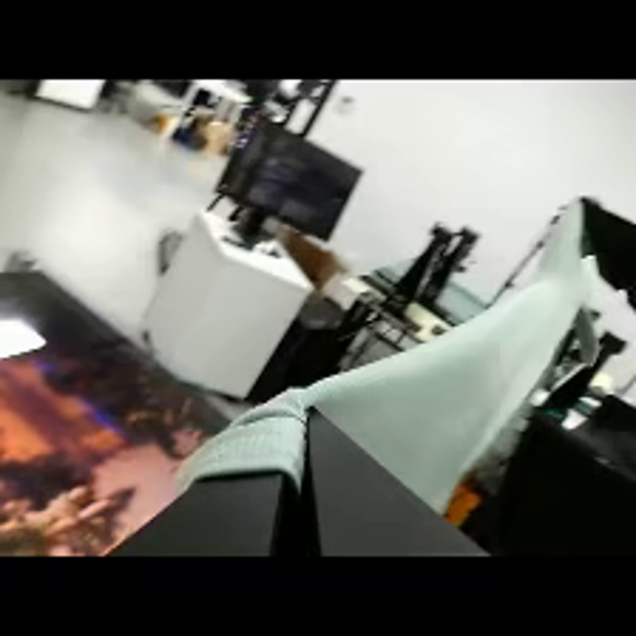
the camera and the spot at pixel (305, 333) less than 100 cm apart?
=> No
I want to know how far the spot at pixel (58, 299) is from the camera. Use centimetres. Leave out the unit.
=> 140.3
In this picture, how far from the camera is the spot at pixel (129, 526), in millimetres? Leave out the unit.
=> 141
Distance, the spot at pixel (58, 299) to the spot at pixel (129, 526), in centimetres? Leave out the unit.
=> 134.6
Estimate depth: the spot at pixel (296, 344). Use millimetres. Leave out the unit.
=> 3233
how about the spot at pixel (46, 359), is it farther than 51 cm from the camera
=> Yes
